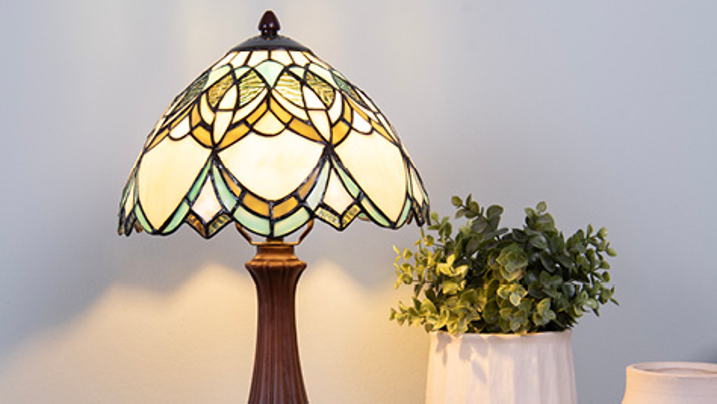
Question: Could you tell me how far apart the table lamp at pixel x=273, y=192 and the eucalyptus foliage at pixel x=502, y=274 really are?
Answer: 9.9 inches.

Question: From the image, estimate how long the eucalyptus foliage really is.
Answer: 7.6 inches.

